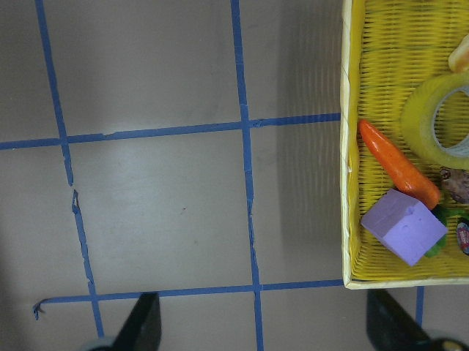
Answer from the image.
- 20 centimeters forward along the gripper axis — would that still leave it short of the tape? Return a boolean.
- true
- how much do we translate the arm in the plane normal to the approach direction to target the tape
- 20.3 centimeters to the right; 11.5 centimeters up
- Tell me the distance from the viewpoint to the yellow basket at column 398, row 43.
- 41.1 centimeters
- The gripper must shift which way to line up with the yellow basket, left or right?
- right
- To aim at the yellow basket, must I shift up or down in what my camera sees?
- up
